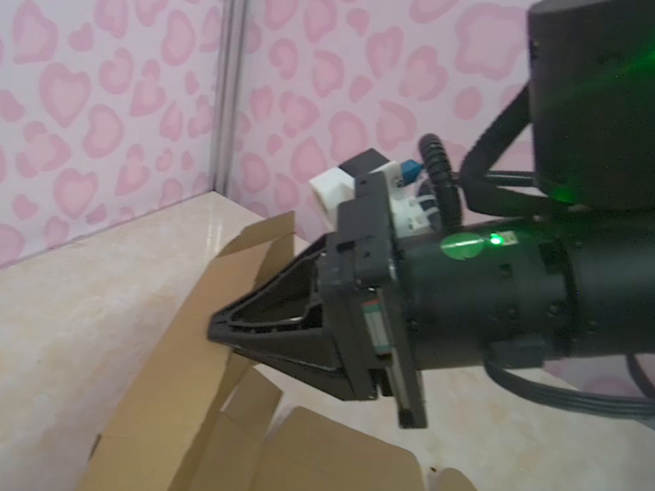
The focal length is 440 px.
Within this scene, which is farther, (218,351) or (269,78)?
(269,78)

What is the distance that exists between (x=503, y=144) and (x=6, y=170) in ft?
1.817

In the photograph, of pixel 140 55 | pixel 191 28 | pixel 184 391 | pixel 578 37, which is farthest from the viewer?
pixel 191 28

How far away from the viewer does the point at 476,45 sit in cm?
61.3

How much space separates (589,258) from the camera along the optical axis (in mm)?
180

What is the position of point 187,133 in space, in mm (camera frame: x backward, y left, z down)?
(-747, 247, -182)

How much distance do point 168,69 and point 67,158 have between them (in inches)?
8.14

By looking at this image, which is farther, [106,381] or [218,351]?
[106,381]

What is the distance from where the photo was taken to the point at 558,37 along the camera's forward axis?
153mm

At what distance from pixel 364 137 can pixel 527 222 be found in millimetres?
534

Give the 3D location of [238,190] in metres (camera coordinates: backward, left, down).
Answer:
(-0.857, 0.181, -0.099)

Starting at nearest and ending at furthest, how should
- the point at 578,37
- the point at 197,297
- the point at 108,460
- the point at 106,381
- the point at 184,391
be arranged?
the point at 578,37, the point at 108,460, the point at 184,391, the point at 197,297, the point at 106,381

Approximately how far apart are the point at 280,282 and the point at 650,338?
0.143 metres

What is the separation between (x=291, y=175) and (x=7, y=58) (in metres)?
0.456

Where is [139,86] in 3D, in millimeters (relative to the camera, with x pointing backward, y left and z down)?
(-628, 282, -222)

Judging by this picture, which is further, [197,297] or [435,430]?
[435,430]

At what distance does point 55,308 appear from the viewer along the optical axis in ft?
1.532

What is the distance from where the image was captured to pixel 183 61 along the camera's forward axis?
26.94 inches

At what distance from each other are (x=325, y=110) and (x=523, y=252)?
1.910 ft

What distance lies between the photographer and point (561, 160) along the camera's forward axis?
0.169m

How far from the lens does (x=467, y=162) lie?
0.224 metres

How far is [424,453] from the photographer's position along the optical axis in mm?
451

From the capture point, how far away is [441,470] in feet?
1.428
